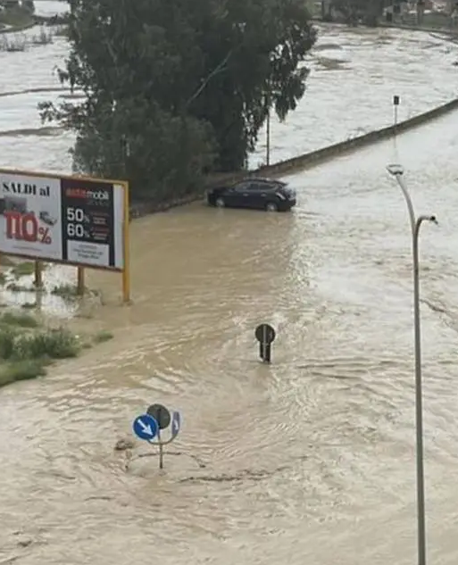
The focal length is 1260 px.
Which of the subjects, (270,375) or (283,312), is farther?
(283,312)

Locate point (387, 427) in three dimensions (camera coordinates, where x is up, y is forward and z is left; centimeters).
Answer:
(-229, 2003, -252)

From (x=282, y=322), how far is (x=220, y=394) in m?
4.87

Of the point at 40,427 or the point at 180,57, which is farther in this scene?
the point at 180,57

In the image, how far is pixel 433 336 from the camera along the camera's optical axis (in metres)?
25.2

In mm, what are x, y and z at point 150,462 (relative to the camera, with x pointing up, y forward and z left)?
(-2619, 18520, 1142)

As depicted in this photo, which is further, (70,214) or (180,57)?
(180,57)

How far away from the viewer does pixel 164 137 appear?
126 ft

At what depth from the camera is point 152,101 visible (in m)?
39.4

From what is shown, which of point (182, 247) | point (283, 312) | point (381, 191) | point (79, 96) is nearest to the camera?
point (283, 312)

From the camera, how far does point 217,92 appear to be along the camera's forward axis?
142 feet

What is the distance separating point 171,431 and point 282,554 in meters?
3.95

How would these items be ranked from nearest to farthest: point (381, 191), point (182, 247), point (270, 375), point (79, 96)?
point (270, 375), point (182, 247), point (381, 191), point (79, 96)

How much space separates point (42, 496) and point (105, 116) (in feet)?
76.4

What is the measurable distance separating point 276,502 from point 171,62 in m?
24.3

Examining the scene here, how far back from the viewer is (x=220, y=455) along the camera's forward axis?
18.9m

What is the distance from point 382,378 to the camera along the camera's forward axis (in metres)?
22.4

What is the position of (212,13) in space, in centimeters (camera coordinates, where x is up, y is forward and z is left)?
(892, 4137, 54)

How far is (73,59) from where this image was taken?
136 ft

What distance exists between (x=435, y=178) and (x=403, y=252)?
14.4 m

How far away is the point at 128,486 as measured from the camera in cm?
1777

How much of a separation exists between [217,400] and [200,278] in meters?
9.67

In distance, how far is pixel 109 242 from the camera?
27.3 metres
